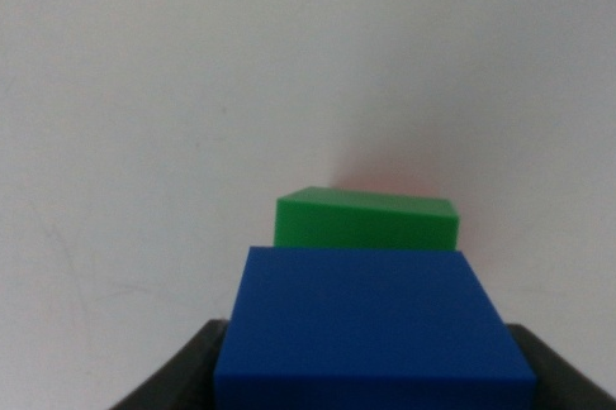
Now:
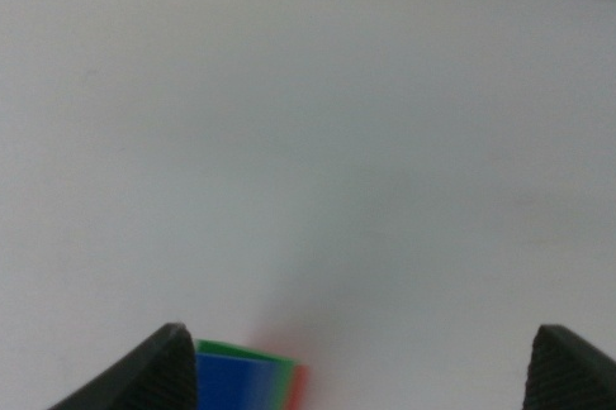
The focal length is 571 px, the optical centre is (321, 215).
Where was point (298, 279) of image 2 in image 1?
[397, 37]
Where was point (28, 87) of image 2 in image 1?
out of view
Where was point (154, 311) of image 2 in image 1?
[163, 131]
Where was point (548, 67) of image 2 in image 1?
out of view
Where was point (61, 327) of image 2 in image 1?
[21, 177]
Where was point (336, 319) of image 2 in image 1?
[474, 97]
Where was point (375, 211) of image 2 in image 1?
out of view
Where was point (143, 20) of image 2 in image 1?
out of view
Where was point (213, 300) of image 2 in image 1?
[258, 97]
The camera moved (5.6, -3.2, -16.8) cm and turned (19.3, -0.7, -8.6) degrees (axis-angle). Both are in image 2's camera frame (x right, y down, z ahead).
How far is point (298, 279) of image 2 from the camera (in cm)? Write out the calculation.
Match in image 1: (397, 37)
Lens distortion: small
With the camera's turn undone = (397, 37) rotated by (-19.3, 0.7, 8.6) degrees = (411, 247)
Disparity in x = 411 - 298 = 113 px
Pixels from centre = 411 - 321 = 90 px
Depth = (focal length * move right - pixels from centre * move ahead) / disparity = (571 * 5.6 - 90 * (-16.8)) / 113 = (3197.6 - (-1512)) / 113 = 4709.6 / 113 = 41.7 cm
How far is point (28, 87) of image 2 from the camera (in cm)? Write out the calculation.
Match in image 1: out of view, so can't triangulate
Depth by eye ≈ 48.5 cm
